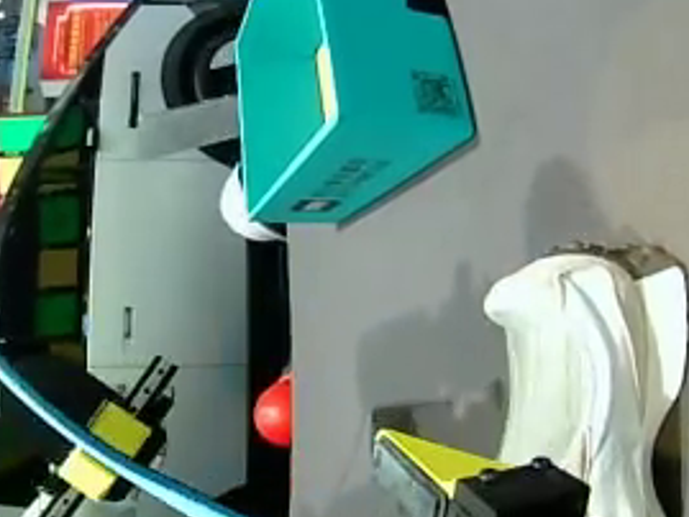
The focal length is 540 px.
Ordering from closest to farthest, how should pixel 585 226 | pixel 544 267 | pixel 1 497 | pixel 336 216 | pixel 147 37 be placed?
pixel 544 267
pixel 585 226
pixel 336 216
pixel 1 497
pixel 147 37

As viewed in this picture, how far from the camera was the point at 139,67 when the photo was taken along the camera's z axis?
2625 millimetres

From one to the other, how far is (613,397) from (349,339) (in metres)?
0.542

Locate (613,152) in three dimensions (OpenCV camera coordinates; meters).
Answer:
(0.190, -0.068, 0.337)

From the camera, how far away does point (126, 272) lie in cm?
242.2

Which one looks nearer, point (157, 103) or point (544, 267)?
point (544, 267)

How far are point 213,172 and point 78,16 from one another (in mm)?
5327

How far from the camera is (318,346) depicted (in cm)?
89.2

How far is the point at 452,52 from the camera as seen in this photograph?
49.3cm

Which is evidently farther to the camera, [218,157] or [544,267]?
[218,157]

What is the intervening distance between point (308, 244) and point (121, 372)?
1.791m

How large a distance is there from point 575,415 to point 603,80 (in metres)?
0.220

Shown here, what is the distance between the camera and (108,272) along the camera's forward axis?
2.389 m

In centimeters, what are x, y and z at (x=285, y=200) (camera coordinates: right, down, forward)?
(-7.0, -6.9, 65.2)

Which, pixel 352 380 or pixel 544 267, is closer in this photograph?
pixel 544 267

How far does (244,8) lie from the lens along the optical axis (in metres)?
2.897

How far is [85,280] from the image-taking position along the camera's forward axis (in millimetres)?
2500

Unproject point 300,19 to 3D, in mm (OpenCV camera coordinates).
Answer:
(-47, -346, 738)

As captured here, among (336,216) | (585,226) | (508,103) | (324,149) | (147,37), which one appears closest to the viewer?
(585,226)

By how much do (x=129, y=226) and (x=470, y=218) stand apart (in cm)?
226.9

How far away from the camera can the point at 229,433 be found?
2.507 meters

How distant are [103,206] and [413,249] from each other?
2.211m

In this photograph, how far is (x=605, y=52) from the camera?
330 mm
